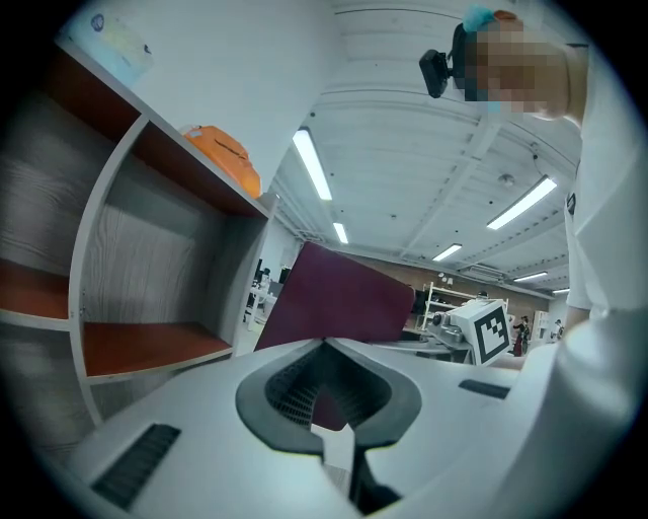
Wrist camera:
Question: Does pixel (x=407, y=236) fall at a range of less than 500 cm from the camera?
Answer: yep

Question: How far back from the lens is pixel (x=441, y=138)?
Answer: It's roughly 118.7 cm from the lens.

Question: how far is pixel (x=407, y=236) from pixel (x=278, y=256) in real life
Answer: That's roughly 398.1 cm.

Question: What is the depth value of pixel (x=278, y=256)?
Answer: Roughly 499.4 cm from the viewpoint.

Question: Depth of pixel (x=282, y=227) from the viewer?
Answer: 487.1 cm, roughly.

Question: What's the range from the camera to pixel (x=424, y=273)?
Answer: Around 454.9 cm.

